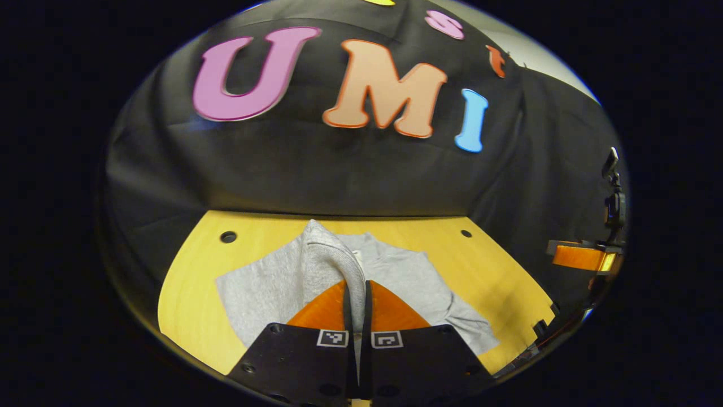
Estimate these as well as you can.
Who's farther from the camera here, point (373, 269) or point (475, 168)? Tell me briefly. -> Seen from the camera, of point (373, 269) and point (475, 168) the further one is point (475, 168).
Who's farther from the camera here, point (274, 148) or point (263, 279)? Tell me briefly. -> Seen from the camera, of point (274, 148) and point (263, 279) the further one is point (274, 148).
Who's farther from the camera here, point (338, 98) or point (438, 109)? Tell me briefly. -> Seen from the camera, of point (338, 98) and point (438, 109) the further one is point (438, 109).
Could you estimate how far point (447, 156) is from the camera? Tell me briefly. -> In camera coordinates, point (447, 156) has a depth of 52.0 cm.
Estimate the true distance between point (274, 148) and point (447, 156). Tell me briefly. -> Measured in 3D, the distance from point (274, 148) to point (447, 156) is 51.2 cm.
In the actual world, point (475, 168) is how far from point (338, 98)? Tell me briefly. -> Point (338, 98) lies at a distance from point (475, 168) of about 54.9 cm.
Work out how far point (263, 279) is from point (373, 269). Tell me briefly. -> The 3D distance between point (263, 279) and point (373, 269) comes to 23.9 cm.
